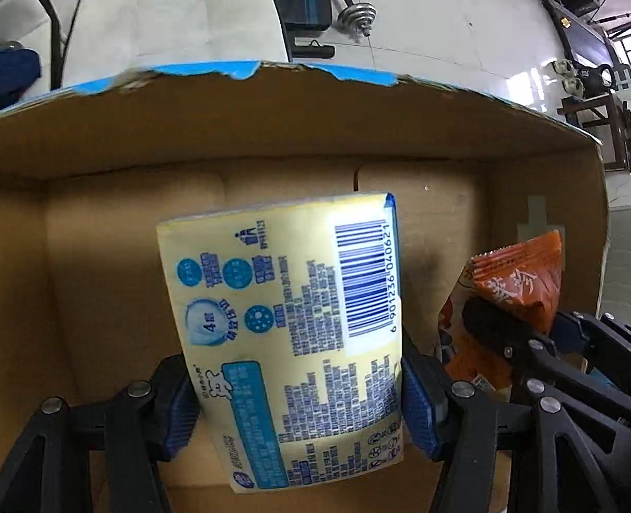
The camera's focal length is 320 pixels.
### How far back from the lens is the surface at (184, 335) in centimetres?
8.1

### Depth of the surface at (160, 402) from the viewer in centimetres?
7.3

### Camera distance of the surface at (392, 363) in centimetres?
9.1

